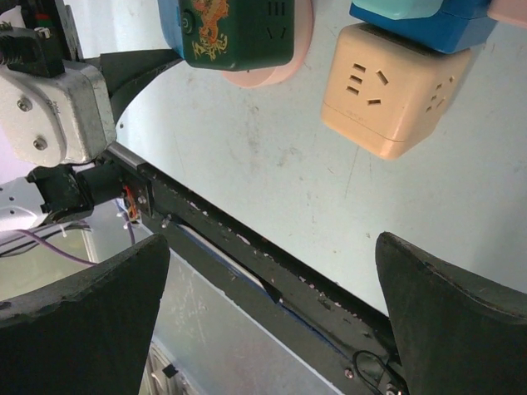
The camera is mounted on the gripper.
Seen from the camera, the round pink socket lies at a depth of 29 cm.
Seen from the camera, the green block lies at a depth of 21 cm.
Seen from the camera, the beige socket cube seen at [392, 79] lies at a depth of 18 cm.
